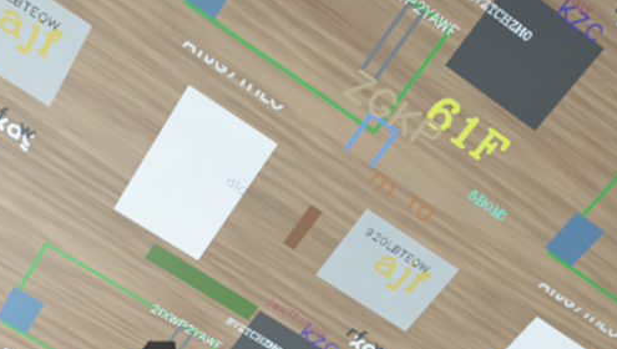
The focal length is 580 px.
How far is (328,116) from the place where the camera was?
0.262 m

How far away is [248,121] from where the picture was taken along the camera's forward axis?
0.885 ft

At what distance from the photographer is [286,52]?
10.04 inches

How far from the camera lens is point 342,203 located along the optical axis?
0.908ft

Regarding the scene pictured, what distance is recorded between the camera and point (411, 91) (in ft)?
0.824

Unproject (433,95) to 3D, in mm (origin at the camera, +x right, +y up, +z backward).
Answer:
(55, 35, -250)

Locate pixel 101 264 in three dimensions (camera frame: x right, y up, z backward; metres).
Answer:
(-0.102, -0.045, -0.311)

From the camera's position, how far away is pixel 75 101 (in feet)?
0.921

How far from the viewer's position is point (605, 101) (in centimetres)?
23.7

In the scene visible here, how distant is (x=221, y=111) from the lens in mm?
270

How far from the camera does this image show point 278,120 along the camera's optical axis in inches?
10.51

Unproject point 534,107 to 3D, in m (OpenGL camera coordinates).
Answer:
(0.099, 0.029, -0.244)
